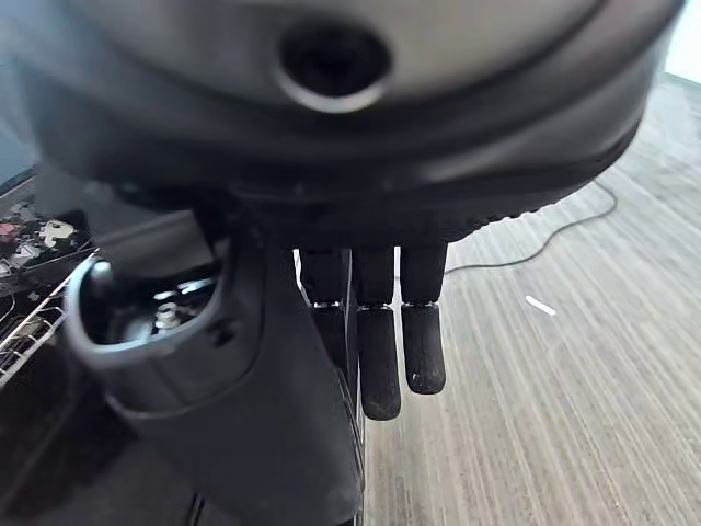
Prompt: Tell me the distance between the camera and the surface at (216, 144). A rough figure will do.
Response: 47 mm.

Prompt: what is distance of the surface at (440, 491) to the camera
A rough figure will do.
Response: 497 mm.

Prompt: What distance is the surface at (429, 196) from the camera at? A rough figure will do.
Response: 57 mm.

